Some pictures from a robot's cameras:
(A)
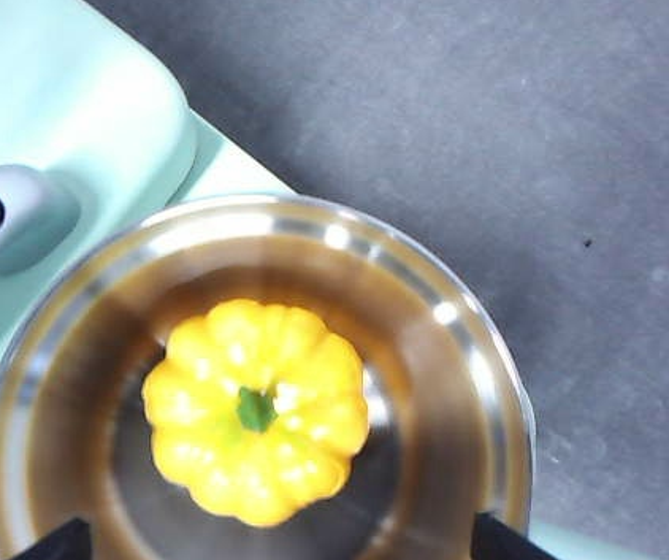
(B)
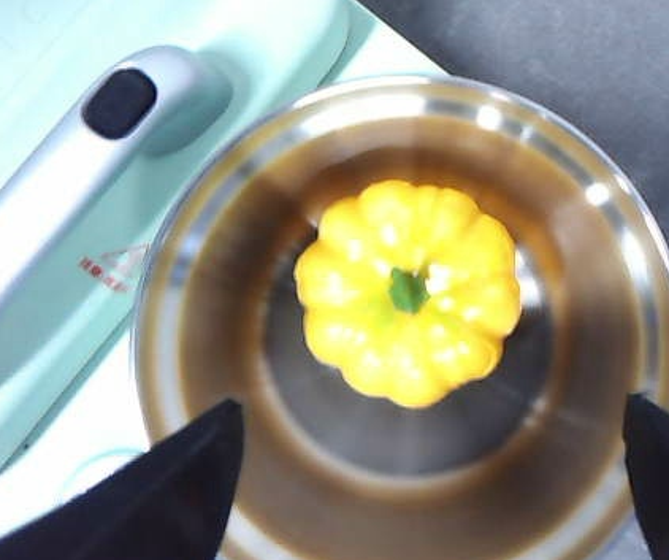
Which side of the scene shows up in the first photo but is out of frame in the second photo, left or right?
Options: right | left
right
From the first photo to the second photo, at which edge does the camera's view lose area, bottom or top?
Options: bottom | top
top
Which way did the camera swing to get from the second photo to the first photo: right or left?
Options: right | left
right
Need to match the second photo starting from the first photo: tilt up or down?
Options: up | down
down
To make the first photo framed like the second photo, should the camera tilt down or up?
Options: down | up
down
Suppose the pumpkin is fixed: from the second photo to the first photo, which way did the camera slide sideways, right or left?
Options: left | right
right
